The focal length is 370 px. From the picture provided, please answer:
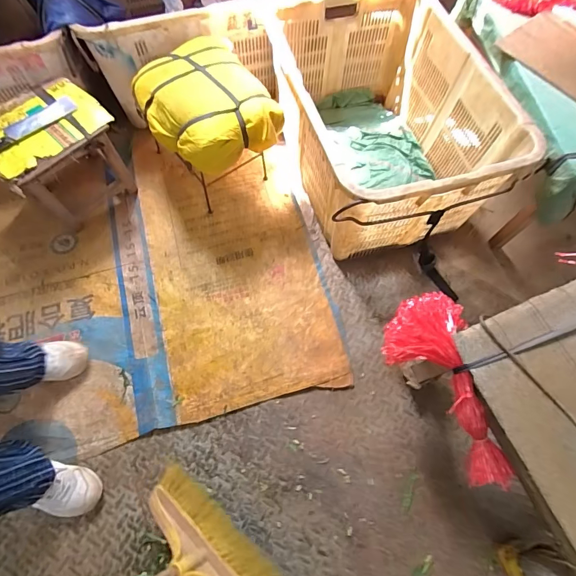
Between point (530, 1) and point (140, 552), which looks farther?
point (530, 1)

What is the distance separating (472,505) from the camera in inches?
32.89

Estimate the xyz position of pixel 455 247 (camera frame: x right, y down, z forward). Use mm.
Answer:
(469, -116, 1052)

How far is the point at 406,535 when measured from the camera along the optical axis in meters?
0.810

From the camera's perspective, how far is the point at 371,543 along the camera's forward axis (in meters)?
0.807

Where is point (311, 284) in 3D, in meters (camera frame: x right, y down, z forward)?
(0.064, -0.011, 1.012)

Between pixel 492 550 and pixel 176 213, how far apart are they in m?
1.093

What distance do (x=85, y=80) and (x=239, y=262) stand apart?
24.92 inches

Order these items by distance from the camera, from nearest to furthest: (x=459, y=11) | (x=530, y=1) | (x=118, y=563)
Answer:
(x=118, y=563) → (x=530, y=1) → (x=459, y=11)

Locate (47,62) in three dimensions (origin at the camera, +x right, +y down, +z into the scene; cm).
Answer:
(-59.3, -55.8, 89.1)

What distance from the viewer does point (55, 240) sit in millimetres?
1024

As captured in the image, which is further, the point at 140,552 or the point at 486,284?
the point at 486,284

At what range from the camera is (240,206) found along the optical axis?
1098mm

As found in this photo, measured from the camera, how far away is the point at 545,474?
0.575 metres

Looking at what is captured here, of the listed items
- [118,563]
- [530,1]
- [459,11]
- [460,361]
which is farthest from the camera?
[459,11]

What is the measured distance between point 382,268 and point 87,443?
2.747 ft

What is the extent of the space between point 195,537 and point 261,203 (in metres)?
0.815

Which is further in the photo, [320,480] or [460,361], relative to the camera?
[320,480]

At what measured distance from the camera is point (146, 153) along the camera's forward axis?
1.171 metres

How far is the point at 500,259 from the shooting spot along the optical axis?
40.53 inches

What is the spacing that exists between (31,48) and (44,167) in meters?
0.292

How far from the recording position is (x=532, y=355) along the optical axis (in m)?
0.639

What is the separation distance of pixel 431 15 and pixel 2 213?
1.292 meters
